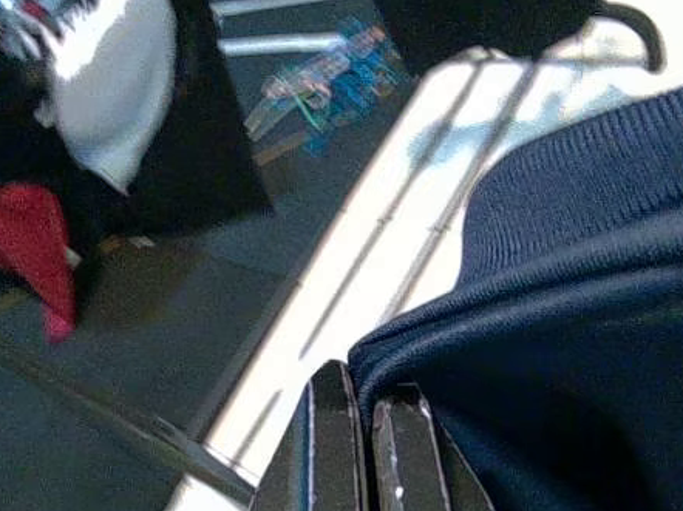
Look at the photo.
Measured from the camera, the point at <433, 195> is 117.9 cm away.
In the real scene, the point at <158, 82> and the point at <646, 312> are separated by 46.1 cm, point to point.
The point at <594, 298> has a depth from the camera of 7.6 cm.
